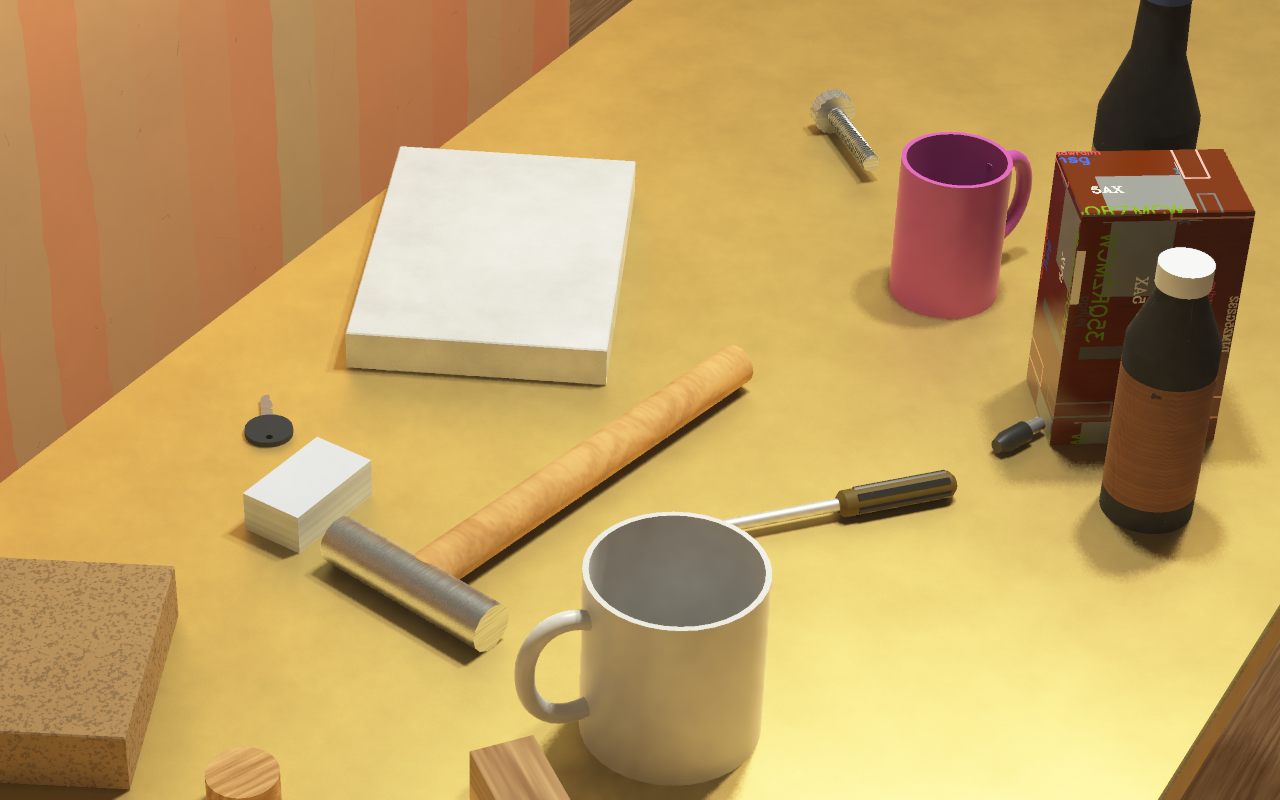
**Question:** Is the bolt at (839, 120) farther from the camera than the box at (1118, 267), or is it the other way around?
**Answer:** The bolt

**Question:** is the mug at (954, 222) further away than 3 meters from cam
Answer yes or no.
**Answer:** No

**Question:** Depth-wise, which is further back, pixel (813, 81) or the key at (268, 427)?
**Answer:** Pixel (813, 81)

**Question:** From the camera, how far is pixel (407, 281) (meters)? Roughly is fine.
**Answer:** Roughly 1.7 meters

